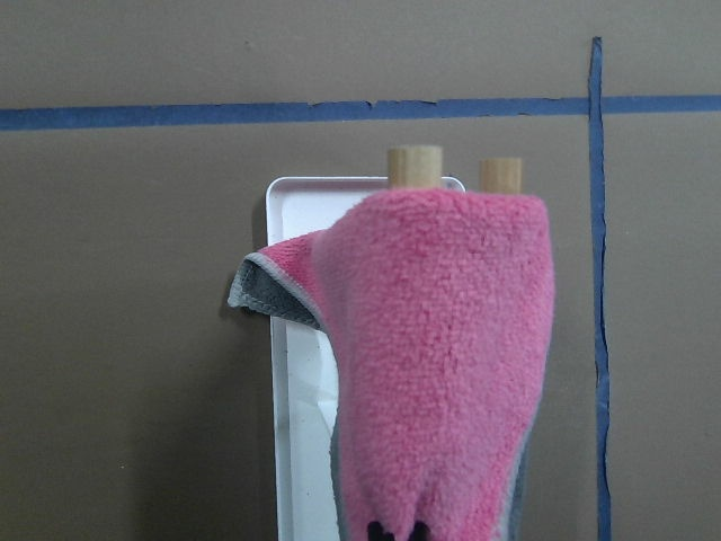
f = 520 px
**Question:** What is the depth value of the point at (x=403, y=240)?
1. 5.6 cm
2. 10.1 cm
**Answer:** 2. 10.1 cm

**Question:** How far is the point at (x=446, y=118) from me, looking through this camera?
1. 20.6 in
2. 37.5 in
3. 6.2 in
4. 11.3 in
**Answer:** 4. 11.3 in

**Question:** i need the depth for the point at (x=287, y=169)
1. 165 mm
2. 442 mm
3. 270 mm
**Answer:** 3. 270 mm

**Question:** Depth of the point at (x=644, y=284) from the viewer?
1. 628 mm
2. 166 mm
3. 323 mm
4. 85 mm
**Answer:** 3. 323 mm

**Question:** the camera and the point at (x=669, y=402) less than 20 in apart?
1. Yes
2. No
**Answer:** 1. Yes

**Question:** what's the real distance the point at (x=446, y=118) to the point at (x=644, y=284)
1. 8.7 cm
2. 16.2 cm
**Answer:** 2. 16.2 cm

